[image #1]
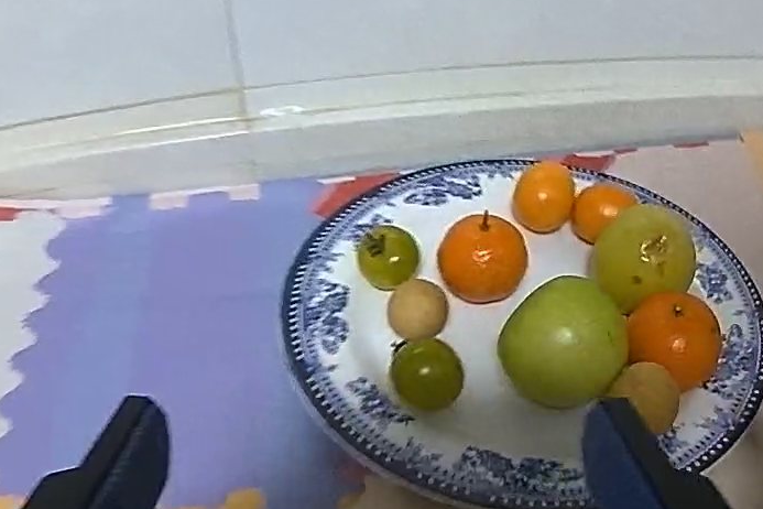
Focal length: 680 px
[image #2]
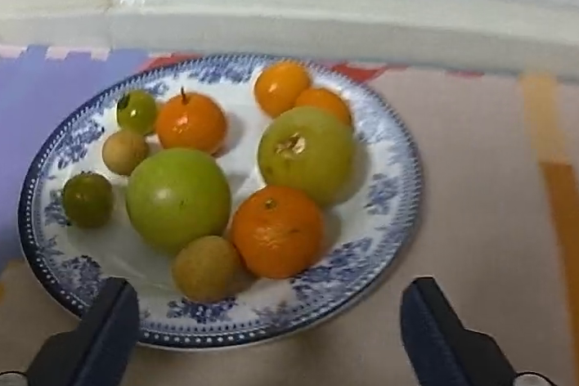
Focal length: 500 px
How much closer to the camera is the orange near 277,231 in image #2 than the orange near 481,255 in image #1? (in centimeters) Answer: 8 centimeters.
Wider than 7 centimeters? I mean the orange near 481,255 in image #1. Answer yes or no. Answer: No.
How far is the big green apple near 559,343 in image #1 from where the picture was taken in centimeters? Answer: ~24 centimeters.
